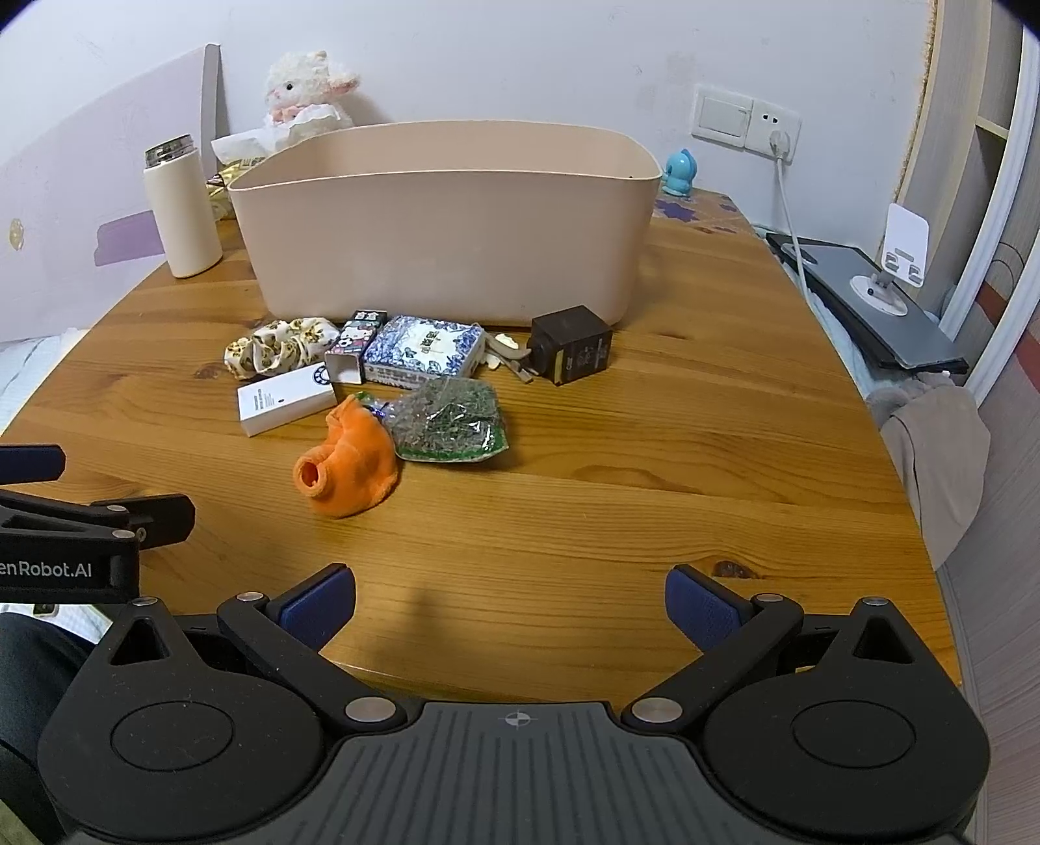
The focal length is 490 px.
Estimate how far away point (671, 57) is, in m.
0.500
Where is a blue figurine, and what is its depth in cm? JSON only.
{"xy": [680, 171], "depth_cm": 57.1}
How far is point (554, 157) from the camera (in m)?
0.393
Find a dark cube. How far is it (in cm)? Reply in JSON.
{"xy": [569, 344], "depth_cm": 27.5}
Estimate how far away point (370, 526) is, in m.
0.223
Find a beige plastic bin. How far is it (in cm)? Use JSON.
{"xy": [471, 221], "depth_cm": 25.9}
